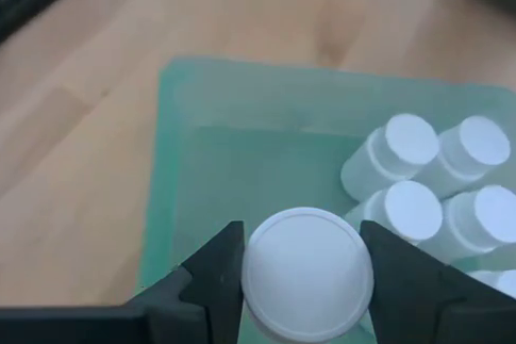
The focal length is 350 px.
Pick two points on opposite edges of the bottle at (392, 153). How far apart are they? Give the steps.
Physical size ≈ 7.4 cm
Opposite edges: (345, 188), (430, 126)
Size in pixels = √((430 - 345)² + (188 - 126)²) = 105 px
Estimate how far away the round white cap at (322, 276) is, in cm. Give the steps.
Physical size ≈ 3.4 cm
Opposite edges: (243, 276), (372, 276)
Size in pixels = 372 - 243 = 129 px
Depth = focal length · physical size / size in pixels = 350 · 3.4 / 129 = 9.2 cm
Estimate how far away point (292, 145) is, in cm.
28.0
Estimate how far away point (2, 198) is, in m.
0.232
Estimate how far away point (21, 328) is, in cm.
3.5
